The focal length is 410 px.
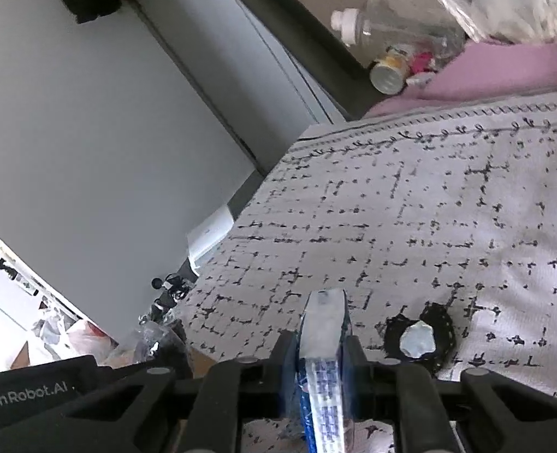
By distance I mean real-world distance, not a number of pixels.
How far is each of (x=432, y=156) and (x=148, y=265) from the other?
1.192 meters

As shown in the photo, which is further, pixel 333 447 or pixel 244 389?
pixel 333 447

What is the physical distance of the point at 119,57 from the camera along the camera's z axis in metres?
1.290

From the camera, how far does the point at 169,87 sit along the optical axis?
4.712ft

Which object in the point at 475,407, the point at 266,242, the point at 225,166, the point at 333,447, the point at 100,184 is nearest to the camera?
the point at 475,407

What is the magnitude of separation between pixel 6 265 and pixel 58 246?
38.4 centimetres

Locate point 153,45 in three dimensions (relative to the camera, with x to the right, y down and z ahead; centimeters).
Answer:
(-47.9, -67.4, 137.5)

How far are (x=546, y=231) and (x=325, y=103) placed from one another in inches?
41.65

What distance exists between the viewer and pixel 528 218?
286 millimetres

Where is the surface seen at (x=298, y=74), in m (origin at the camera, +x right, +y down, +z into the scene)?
(0.055, -0.474, 1.214)

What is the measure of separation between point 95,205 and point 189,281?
0.417 m

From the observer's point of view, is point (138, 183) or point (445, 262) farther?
point (138, 183)

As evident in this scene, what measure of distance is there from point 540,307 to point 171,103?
56.80 inches

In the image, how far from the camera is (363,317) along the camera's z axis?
0.333 m

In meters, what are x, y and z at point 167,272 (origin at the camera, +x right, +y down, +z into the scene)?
(-0.405, 0.165, 1.448)

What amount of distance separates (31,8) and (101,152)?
1.910 ft

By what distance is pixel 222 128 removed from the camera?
5.254ft

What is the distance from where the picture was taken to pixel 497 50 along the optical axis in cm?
45.8

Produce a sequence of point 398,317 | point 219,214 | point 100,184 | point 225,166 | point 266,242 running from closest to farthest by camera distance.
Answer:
point 398,317
point 266,242
point 100,184
point 219,214
point 225,166

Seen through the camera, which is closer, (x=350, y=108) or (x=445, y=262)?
(x=445, y=262)

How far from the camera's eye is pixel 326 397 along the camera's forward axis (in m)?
0.110

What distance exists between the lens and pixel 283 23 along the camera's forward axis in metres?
0.632

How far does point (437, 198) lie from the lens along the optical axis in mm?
362
